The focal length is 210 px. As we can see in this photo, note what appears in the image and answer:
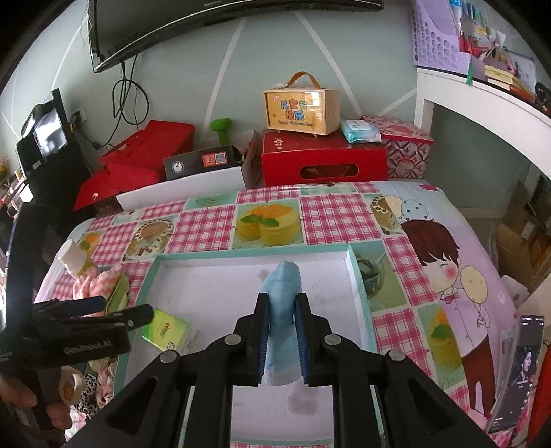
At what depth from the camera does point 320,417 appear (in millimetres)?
152

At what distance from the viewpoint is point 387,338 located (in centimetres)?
20.2

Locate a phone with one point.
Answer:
(516, 375)

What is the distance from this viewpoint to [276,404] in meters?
0.167

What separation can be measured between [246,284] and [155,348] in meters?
0.155

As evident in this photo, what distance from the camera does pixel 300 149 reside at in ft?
1.569

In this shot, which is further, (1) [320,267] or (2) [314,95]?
(2) [314,95]

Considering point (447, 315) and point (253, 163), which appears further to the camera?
point (253, 163)

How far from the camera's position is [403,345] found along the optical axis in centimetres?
19.1

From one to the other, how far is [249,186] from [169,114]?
47.2 cm

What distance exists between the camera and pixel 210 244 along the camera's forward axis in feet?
1.113

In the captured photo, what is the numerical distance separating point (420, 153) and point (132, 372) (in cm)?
82.5

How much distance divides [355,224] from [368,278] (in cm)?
10.6

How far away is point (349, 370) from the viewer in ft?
0.178

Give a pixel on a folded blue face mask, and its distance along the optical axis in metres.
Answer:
(280, 303), 0.116 metres

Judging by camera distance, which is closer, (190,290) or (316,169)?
(190,290)

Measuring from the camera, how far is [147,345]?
0.217m

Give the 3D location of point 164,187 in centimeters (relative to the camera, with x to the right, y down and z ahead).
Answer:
(-29.5, -14.3, 47.3)

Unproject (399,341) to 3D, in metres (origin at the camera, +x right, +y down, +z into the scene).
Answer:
(0.137, 0.113, 0.195)
